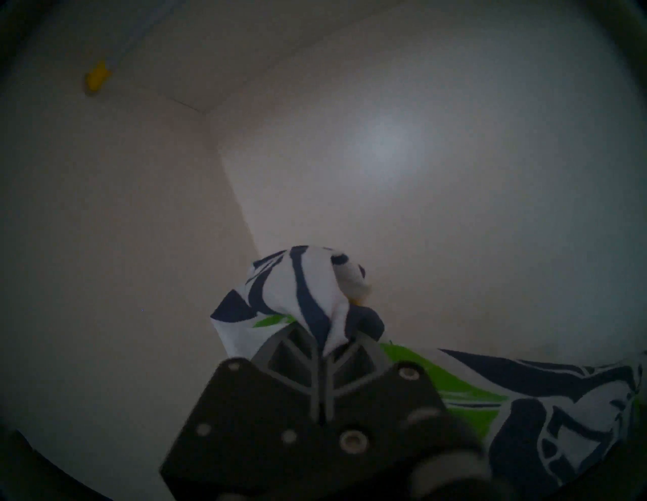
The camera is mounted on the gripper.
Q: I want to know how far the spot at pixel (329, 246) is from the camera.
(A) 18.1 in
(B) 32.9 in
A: (A) 18.1 in
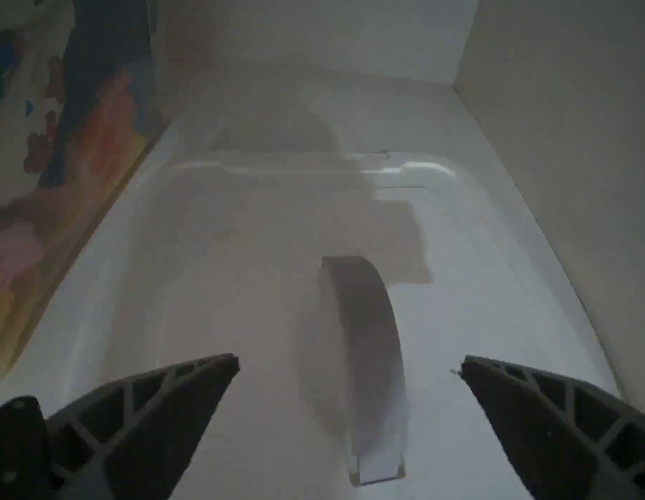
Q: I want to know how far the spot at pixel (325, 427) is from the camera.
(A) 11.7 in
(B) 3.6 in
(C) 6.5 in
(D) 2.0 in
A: (C) 6.5 in
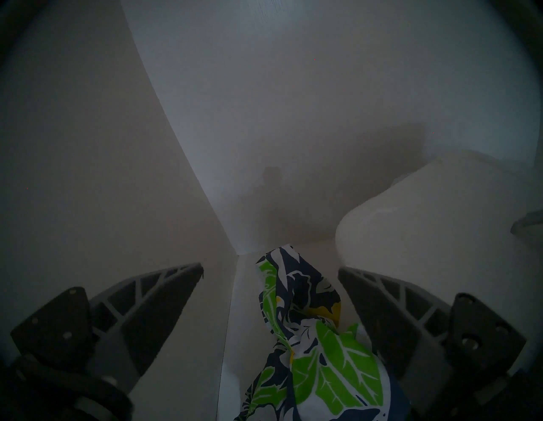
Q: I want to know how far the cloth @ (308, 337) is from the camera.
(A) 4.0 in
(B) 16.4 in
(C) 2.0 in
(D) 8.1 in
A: (D) 8.1 in
